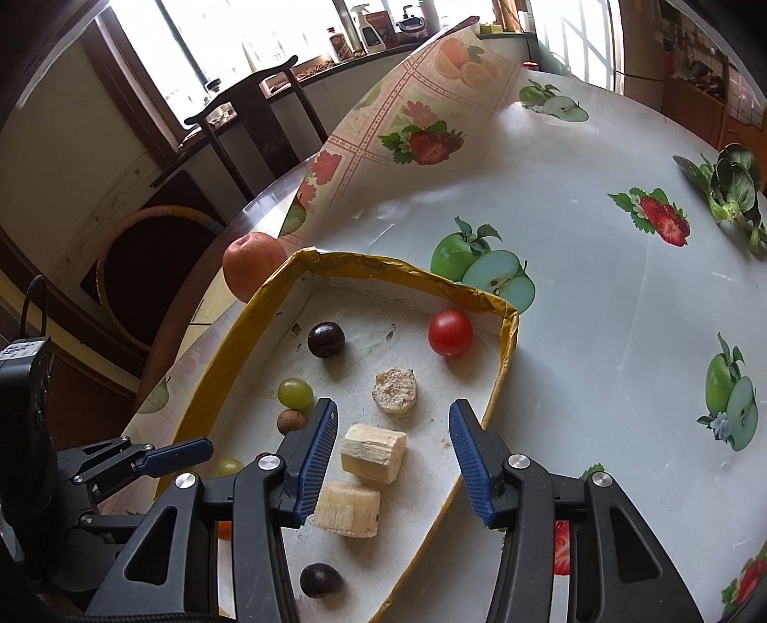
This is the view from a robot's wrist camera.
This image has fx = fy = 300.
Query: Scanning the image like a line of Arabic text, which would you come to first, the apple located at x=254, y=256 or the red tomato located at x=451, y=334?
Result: The red tomato
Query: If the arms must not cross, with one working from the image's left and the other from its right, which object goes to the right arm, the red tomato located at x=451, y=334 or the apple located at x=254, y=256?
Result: The red tomato
